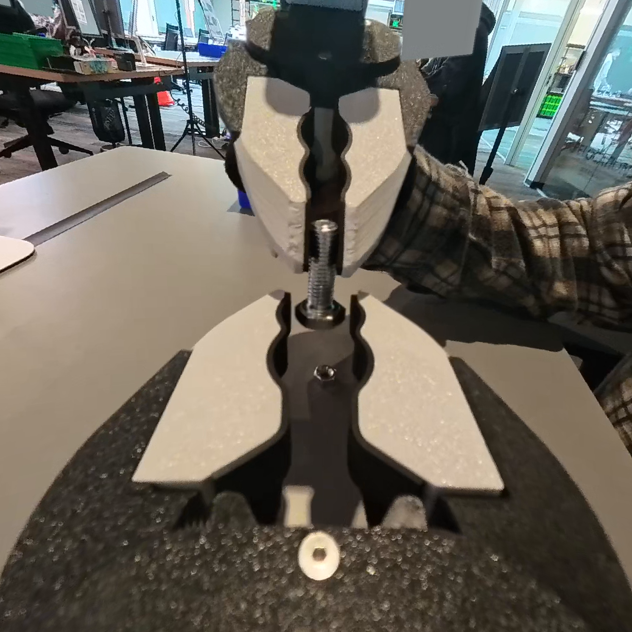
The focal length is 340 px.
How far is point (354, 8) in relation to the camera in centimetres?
17.3

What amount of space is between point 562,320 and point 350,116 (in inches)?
15.89

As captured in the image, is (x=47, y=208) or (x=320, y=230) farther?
(x=47, y=208)

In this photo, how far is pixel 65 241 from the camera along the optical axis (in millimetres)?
408

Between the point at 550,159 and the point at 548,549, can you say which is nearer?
the point at 548,549

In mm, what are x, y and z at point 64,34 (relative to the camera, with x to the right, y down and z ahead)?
(-1806, -2017, 2531)

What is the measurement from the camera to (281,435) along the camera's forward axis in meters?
0.071

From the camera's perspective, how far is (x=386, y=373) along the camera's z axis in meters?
0.087

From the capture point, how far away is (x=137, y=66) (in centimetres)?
242.8

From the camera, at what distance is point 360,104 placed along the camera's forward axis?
0.142 meters

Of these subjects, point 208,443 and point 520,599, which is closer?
point 520,599

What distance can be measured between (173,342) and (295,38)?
0.229 m

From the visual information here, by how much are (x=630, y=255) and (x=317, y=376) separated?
0.293m

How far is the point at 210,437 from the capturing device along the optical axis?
71 millimetres

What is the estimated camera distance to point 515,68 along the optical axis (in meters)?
1.412

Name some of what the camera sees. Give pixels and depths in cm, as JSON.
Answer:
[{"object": "grey table", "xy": [92, 310], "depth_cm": 31.5}, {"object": "nut", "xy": [320, 314], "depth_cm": 11.5}, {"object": "plaid sleeve", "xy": [532, 249], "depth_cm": 31.5}]

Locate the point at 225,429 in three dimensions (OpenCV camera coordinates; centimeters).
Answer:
(-1.9, 2.4, 7.2)

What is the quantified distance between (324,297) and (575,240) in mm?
320
